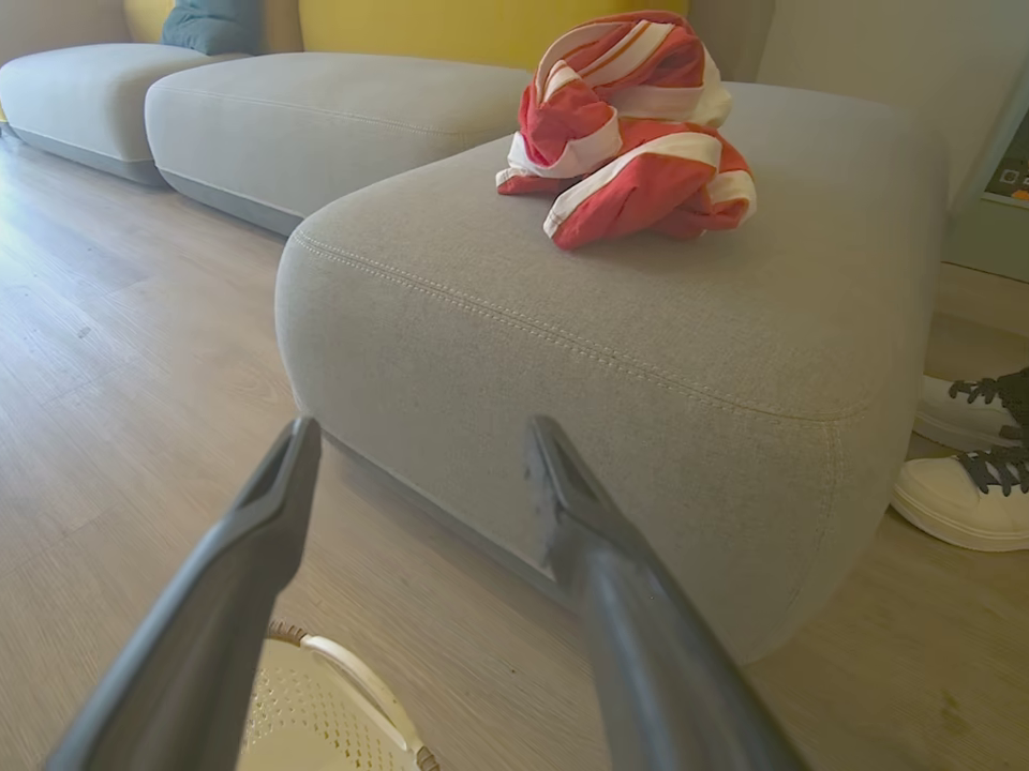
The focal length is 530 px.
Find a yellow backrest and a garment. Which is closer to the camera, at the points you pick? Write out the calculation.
Yellow backrest: at (466, 30), depth ≈ 130.0 cm
Garment: at (667, 175), depth ≈ 35.6 cm
Depths: 35.6 < 130.0
Closer: garment
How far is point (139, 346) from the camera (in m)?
0.981
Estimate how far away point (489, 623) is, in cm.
55.5
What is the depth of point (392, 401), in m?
0.502
